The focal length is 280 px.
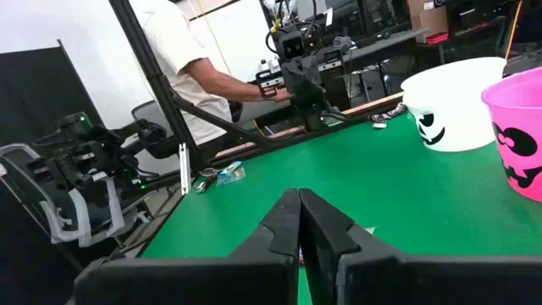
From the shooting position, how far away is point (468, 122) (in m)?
0.42

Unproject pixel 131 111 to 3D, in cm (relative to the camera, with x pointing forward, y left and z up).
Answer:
(332.3, 175.0, 50.8)

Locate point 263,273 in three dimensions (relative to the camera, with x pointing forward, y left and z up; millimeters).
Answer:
(35, 2, -15)

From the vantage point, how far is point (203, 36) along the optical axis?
311.7 centimetres

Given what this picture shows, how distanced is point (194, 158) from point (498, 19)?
2.45 metres

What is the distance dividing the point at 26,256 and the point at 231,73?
7.994 ft

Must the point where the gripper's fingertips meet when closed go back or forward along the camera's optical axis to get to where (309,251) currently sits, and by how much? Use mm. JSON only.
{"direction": "back", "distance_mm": 25}

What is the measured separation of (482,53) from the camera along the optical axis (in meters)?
2.26

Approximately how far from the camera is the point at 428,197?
37.4 centimetres

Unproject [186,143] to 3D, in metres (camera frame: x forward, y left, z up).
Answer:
(0.787, 0.255, 0.028)

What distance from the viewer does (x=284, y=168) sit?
2.143ft

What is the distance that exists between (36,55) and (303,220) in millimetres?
2866

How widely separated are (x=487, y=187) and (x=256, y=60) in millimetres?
3110

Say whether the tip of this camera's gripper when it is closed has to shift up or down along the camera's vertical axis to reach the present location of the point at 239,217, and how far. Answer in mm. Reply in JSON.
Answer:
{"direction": "down", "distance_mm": 99}

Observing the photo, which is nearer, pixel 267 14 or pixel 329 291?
pixel 329 291

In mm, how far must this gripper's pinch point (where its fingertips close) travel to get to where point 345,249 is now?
48

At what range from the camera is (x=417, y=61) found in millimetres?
2456

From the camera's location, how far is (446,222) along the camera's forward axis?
1.062ft

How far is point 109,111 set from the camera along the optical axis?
295.1 cm

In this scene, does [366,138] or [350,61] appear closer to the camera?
[366,138]

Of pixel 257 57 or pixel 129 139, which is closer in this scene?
pixel 129 139

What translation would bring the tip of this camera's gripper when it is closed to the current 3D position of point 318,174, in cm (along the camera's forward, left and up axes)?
(44.9, -7.4, -2.3)

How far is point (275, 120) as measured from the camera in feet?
3.50

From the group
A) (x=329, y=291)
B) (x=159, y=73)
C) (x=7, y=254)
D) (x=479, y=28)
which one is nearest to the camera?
(x=329, y=291)

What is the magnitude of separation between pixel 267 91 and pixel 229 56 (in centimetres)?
281.3

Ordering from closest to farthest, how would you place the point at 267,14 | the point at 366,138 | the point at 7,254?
the point at 366,138
the point at 7,254
the point at 267,14

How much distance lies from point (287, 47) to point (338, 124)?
0.866 ft
